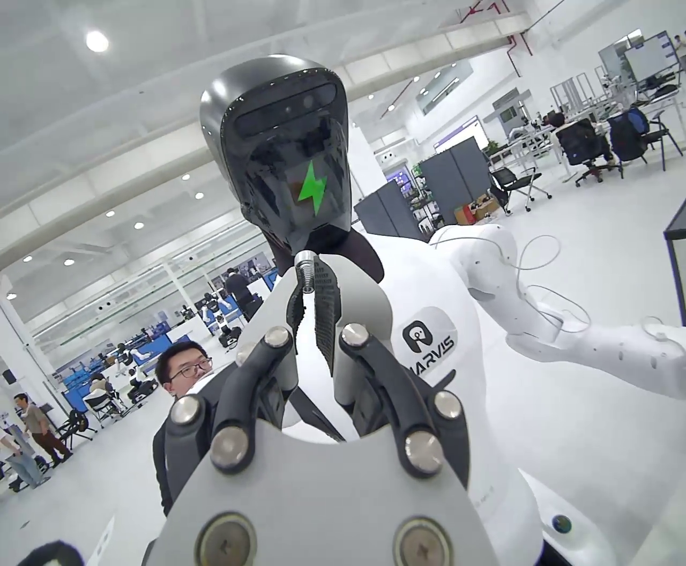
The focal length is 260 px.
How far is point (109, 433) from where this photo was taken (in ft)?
13.895

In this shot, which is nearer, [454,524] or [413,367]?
[454,524]

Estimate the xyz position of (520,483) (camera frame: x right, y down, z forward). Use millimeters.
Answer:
(328, 351, 391)

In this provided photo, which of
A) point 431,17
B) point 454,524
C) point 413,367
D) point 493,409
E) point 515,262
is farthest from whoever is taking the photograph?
point 431,17

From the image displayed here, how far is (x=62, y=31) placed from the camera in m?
2.374

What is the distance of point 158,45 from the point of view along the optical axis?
307.5 centimetres

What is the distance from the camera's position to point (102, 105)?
3.352 meters

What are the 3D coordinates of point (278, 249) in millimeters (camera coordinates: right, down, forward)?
(-71, -35, 372)

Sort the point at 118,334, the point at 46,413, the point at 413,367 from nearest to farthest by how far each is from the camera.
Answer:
the point at 413,367
the point at 46,413
the point at 118,334

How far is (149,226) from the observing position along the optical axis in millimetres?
5822

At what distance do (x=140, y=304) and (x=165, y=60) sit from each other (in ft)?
16.025

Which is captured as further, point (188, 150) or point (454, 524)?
point (188, 150)

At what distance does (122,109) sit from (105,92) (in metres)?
0.323

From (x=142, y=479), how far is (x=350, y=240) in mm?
3591

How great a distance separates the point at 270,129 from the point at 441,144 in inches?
279.53

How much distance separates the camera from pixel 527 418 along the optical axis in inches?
45.65

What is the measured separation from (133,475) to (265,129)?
155.47 inches

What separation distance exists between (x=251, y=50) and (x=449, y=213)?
12.693 feet

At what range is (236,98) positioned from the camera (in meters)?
0.227

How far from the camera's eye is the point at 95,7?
7.696 ft

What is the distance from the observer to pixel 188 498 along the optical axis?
49 millimetres

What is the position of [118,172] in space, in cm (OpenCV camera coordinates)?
(-336.0, -164.9, 408.5)

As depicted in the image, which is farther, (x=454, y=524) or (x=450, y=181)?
(x=450, y=181)
